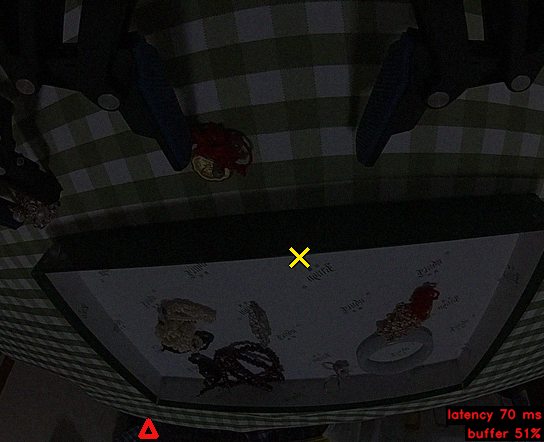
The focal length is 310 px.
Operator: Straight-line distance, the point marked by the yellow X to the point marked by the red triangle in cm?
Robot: 135.5
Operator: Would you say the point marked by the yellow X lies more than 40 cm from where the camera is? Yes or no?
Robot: No
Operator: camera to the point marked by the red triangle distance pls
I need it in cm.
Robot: 104.2
